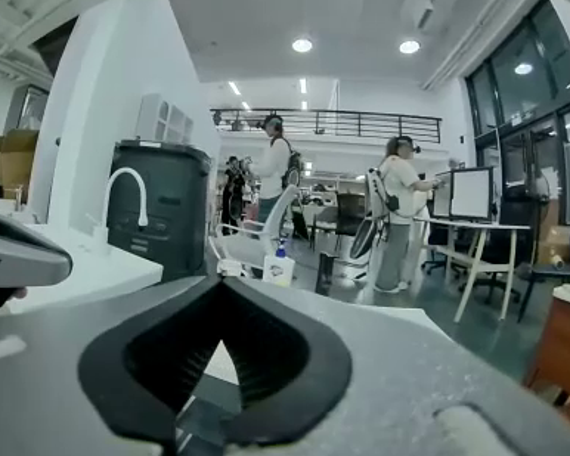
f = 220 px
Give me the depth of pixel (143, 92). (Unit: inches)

76.4 inches, roughly.

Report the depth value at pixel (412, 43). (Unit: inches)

Somewhere near 164.2 inches.

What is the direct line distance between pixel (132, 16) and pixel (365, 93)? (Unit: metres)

Approximately 6.579 metres.

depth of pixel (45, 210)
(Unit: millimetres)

Its depth is about 1170 millimetres.

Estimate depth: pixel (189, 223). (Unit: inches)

Maybe 46.6 inches.

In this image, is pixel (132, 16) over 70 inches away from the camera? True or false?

False

